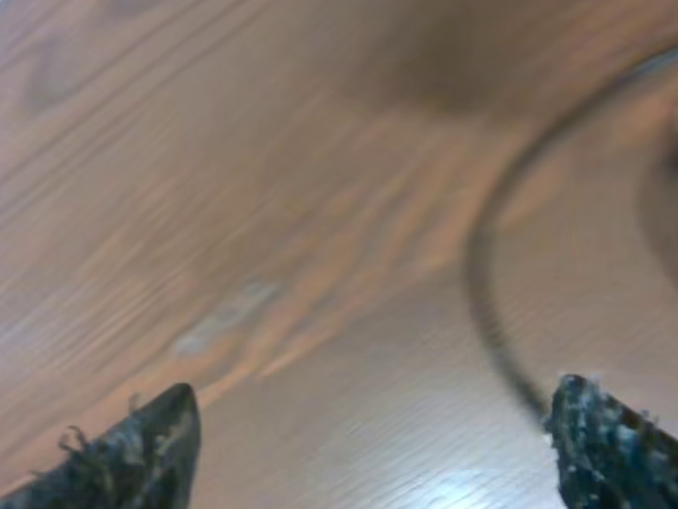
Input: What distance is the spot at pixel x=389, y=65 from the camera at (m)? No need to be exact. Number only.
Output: 0.28
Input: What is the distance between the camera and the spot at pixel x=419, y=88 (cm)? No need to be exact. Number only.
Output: 27
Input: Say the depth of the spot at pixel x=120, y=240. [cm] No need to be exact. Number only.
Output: 34
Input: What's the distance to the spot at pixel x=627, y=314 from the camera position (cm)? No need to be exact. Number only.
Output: 23
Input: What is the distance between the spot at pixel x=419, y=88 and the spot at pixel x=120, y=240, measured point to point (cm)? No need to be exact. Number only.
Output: 22
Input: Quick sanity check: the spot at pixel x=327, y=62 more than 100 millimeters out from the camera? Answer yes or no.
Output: Yes.
